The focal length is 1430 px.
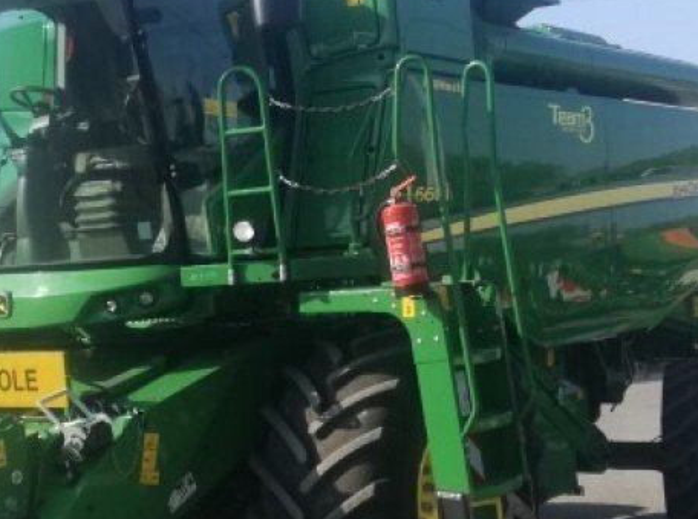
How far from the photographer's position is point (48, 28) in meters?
6.97

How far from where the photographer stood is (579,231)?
8.90 m

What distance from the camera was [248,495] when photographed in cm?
721

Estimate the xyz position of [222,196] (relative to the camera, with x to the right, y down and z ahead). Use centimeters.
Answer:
(-61, -30, 695)

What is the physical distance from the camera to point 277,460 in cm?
667

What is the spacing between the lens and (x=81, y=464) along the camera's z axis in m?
6.10

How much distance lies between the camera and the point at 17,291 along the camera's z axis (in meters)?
7.01

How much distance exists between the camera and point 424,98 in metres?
7.45

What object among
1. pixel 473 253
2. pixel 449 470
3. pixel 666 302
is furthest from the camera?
pixel 666 302

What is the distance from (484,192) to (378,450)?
200cm

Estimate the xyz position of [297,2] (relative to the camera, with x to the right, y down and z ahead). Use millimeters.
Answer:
(-228, -1140, 6363)

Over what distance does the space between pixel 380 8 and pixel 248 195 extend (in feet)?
4.42

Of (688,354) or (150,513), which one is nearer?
(150,513)

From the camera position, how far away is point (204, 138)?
6.99 metres

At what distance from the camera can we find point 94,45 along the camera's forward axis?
6.91 m

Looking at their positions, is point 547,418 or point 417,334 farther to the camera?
point 547,418

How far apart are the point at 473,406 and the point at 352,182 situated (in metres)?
1.53

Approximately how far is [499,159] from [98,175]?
95.2 inches

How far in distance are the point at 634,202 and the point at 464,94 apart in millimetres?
2937

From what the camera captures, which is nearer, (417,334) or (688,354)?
(417,334)

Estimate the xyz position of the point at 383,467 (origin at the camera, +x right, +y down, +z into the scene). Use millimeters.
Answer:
(156, 945, 6528)

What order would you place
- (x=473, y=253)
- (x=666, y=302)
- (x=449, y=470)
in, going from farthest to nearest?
(x=666, y=302), (x=473, y=253), (x=449, y=470)

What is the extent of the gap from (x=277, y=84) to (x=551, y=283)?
2.25 meters
